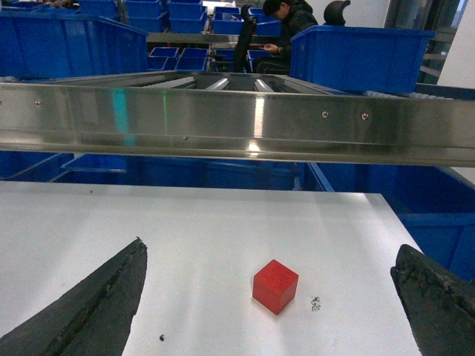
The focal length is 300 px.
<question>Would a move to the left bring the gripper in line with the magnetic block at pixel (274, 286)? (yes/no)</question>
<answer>No.</answer>
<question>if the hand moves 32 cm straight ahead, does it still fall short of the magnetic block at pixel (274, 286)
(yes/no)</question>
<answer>No.</answer>
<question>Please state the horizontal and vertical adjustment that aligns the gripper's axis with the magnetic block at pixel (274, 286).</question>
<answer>Right by 2.2 cm and down by 17.6 cm.</answer>
